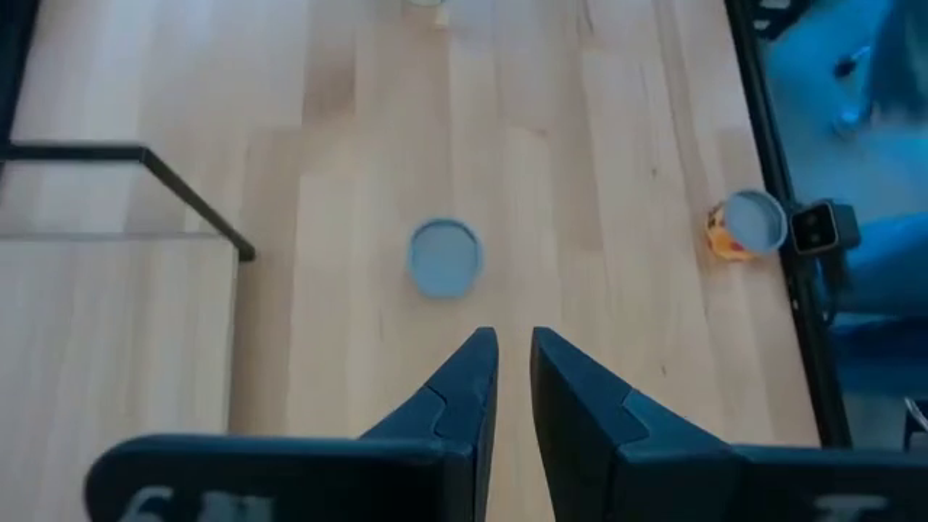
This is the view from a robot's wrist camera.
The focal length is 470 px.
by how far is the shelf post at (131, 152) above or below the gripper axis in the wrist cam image up by 2.9 cm
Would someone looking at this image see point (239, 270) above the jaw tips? yes
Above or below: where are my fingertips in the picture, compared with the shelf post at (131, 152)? below
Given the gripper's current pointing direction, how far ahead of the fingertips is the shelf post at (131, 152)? 14.1 cm
